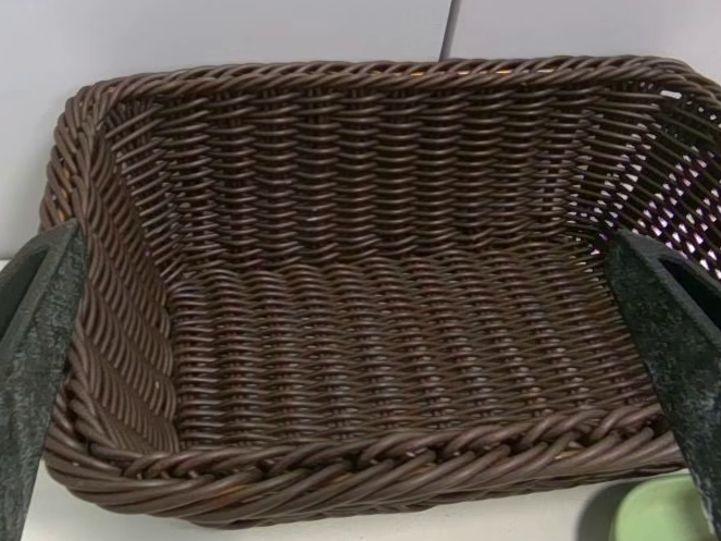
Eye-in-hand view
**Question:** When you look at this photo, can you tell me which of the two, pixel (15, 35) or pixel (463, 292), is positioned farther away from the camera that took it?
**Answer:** Pixel (463, 292)

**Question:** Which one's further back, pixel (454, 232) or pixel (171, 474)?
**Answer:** Pixel (454, 232)

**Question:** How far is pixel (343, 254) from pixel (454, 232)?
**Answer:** About 2.3 in

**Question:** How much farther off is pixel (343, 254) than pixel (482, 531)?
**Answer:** About 3.2 in

